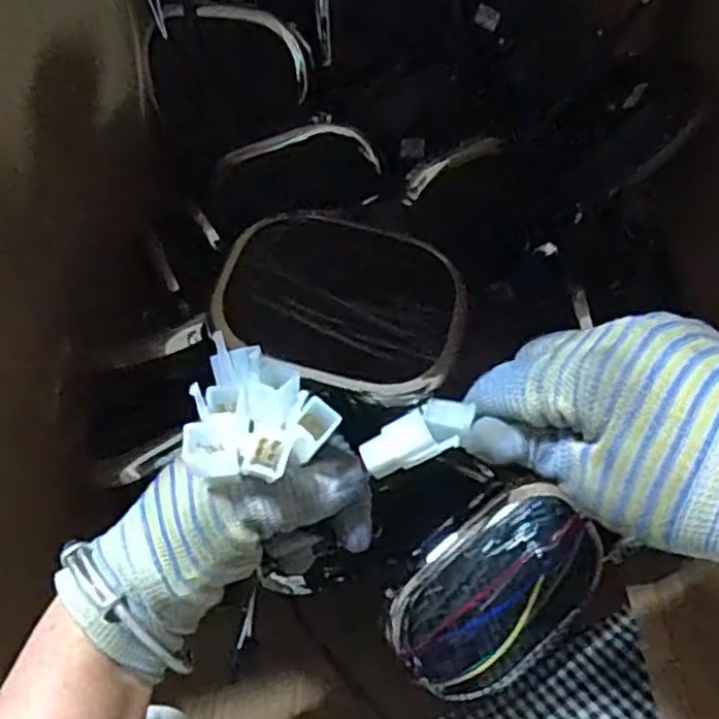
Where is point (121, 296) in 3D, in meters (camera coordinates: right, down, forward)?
(-0.178, -0.047, 0.552)

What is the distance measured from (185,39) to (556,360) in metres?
0.457

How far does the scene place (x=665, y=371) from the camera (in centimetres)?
24.7

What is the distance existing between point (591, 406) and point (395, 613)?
0.735 feet

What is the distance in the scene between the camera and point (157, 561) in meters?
0.281

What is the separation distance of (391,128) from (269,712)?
17.48 inches

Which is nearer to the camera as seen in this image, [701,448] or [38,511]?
[701,448]

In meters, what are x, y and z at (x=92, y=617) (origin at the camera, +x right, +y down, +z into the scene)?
(-0.101, 0.097, 0.279)

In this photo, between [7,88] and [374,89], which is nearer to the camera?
[7,88]

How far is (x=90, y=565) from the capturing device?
0.291m

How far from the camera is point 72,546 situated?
0.971 feet

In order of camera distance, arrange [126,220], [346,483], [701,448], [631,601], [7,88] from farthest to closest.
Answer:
[126,220] > [631,601] > [7,88] > [346,483] > [701,448]

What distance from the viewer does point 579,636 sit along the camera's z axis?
0.508 metres

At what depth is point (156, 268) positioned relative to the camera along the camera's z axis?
23.46 inches

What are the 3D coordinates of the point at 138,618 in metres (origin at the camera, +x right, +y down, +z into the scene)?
(-0.084, 0.099, 0.284)

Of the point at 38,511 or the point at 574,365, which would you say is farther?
the point at 38,511

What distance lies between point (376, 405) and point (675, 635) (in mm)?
247

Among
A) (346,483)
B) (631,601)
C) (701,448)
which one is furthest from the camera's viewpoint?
(631,601)

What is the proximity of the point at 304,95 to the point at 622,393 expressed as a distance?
42.7cm

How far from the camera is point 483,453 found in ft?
0.951

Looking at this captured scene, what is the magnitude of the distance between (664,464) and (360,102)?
1.457ft

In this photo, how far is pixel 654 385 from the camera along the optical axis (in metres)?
0.243

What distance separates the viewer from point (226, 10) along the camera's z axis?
0.570m
